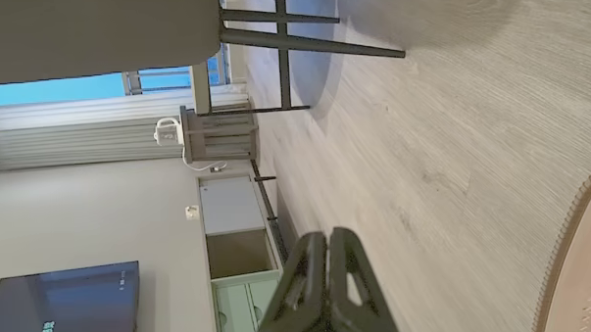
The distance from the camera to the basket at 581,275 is 47.4 centimetres.
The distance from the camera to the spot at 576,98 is 60.0 centimetres.
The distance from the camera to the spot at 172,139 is 379.3 centimetres.
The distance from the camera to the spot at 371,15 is 126.3 centimetres.
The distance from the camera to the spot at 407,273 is 119.9 centimetres.
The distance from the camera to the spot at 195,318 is 250.8 centimetres.
